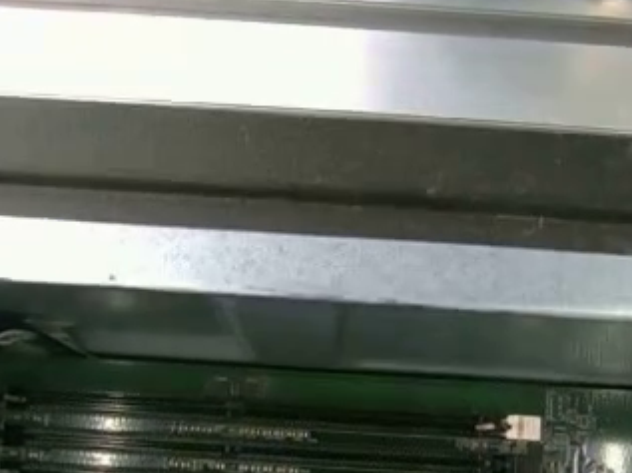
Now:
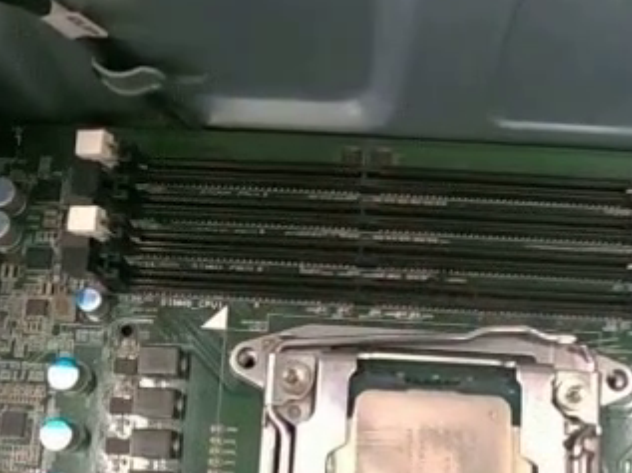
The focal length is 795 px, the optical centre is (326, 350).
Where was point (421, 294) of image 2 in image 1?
out of view
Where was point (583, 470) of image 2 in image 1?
out of view
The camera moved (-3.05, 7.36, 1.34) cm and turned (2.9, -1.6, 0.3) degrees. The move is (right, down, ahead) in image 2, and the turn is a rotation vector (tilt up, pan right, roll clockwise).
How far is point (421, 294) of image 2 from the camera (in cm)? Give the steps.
In image 1: out of view, so can't triangulate
Estimated depth ≈ 20.4 cm
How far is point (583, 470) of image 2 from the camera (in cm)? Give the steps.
In image 1: out of view, so can't triangulate
Estimated depth ≈ 19.1 cm
